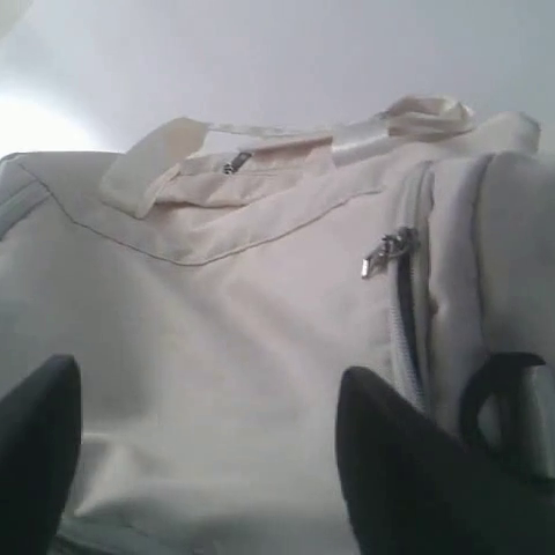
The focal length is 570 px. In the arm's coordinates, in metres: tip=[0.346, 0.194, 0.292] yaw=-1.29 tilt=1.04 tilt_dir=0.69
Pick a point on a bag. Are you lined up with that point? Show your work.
Bag: pixel (214, 288)
Going straight down, the gripper lands at: (478, 536)
Error right in the image ≈ -0.115 m
Error up in the image ≈ 0.147 m
Image right, in the arm's axes = (cos(yaw), sin(yaw)) = (cos(-1.29), sin(-1.29)) = (0.277, -0.961)
Image up, in the arm's axes = (-sin(yaw), cos(yaw)) = (0.961, 0.277)
Move = error right × image right + error up × image up = -0.115 × (0.277, -0.961) + 0.147 × (0.961, 0.277) = (0.109, 0.151) m
New position = tip + move = (0.346, 0.194) + (0.109, 0.151) = (0.455, 0.345) m
Length of the move = √(0.109² + 0.151²) = 0.186 m
Lined up (within 0.02 m)? 0.186 ≥ 0.02, so no
